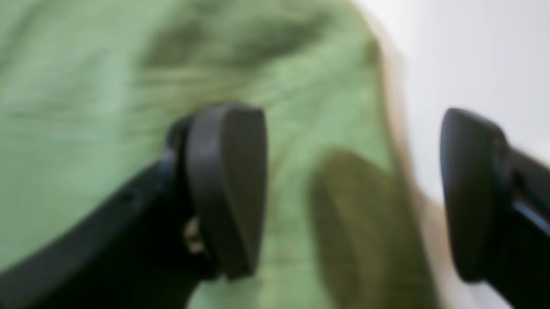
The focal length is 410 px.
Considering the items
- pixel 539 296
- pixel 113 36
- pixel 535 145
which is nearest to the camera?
pixel 539 296

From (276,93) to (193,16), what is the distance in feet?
0.144

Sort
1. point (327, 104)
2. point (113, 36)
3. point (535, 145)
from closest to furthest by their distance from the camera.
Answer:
point (535, 145), point (327, 104), point (113, 36)

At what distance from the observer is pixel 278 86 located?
0.144 m

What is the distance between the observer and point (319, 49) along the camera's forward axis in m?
0.140

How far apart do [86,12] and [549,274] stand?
0.181 m

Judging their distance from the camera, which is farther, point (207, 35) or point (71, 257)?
point (207, 35)

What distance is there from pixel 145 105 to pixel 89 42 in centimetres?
4.1

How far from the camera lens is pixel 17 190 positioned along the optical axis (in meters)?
0.157

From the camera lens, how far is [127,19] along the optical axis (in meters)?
0.168

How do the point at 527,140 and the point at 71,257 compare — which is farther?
the point at 527,140

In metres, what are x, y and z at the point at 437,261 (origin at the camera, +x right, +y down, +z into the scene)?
(0.049, 0.033, 0.118)

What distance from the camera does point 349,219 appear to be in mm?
128

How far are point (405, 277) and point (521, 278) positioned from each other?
1.93 inches

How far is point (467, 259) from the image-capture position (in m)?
0.087

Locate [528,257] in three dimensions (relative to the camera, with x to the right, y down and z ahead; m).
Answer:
(0.048, 0.020, 0.069)

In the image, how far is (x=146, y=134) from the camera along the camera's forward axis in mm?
143

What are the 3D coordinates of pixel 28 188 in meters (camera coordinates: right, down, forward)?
(-0.081, 0.012, 0.156)

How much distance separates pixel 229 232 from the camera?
9.0 cm

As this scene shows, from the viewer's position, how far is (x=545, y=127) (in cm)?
11.2

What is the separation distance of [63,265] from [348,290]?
8.2 centimetres

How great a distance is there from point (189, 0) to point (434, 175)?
0.108 m
